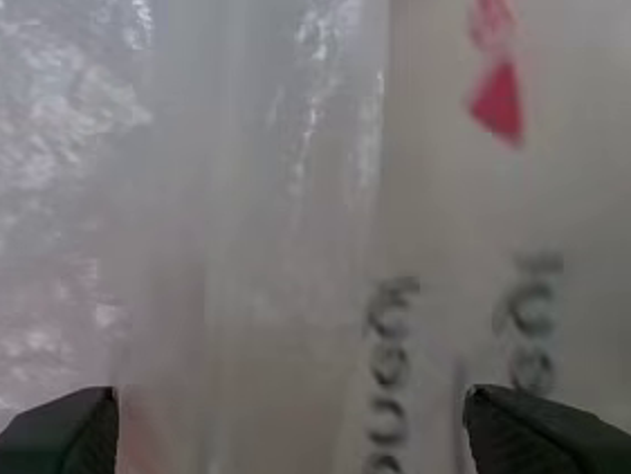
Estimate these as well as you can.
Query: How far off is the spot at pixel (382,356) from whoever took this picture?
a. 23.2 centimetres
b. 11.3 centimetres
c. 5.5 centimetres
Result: b
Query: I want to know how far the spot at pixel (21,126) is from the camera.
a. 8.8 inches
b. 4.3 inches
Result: b
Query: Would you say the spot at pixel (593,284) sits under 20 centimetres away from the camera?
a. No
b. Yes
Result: b
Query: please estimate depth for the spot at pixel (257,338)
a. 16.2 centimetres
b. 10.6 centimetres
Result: b
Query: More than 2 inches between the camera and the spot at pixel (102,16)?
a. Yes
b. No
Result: a
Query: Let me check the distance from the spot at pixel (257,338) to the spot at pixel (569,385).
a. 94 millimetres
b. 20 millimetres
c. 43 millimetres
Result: c
